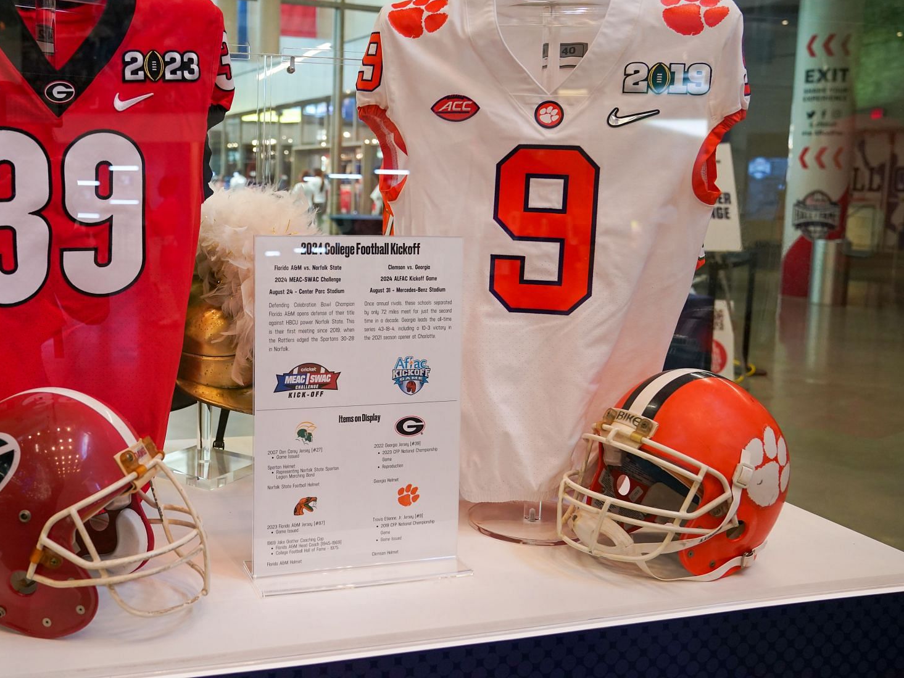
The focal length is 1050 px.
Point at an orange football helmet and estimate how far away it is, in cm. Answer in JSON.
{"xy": [679, 478], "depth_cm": 132.6}
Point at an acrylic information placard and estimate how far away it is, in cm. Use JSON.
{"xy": [355, 411], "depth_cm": 133.8}
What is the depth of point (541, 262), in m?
1.499
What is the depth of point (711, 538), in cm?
133.4
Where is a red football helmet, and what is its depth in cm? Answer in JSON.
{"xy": [57, 511], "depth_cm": 114.0}
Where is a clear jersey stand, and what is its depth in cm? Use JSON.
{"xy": [518, 522], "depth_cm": 154.1}
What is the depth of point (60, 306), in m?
1.387
